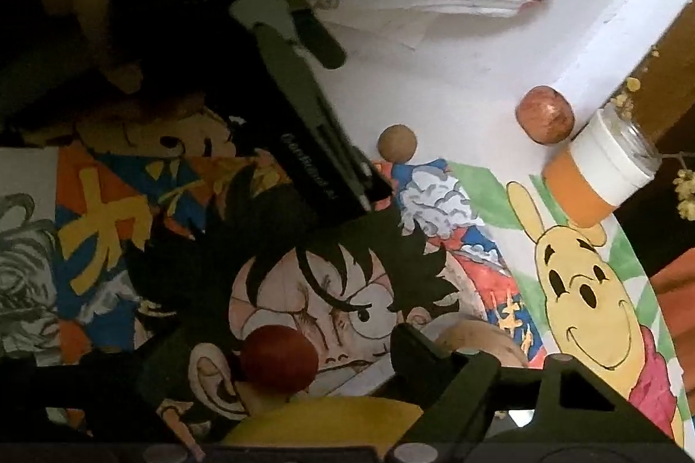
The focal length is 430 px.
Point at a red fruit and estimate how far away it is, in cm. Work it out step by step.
Position in the image: (278, 359)
Opposite edges: (241, 351), (318, 366)
Apparent size = √((318 − 241)² + (366 − 351)²) = 78 px
Physical size ≈ 3.1 cm
Depth = focal length × physical size / apparent size = 430 × 3.1 / 78 = 17.1 cm
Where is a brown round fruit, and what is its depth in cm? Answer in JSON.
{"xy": [545, 117], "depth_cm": 38.3}
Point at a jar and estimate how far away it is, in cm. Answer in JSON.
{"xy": [608, 161], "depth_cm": 29.7}
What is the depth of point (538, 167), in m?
0.386
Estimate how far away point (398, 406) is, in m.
0.146
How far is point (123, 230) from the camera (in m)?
0.189
